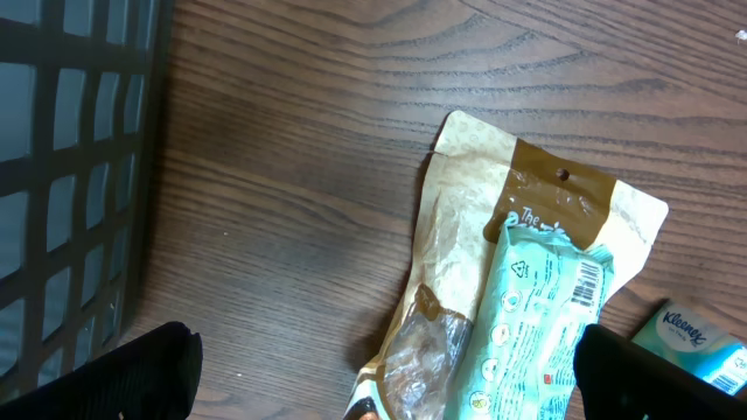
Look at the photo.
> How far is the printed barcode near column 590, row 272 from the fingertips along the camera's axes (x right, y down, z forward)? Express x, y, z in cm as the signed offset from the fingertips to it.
(12.3, 0.2, 12.0)
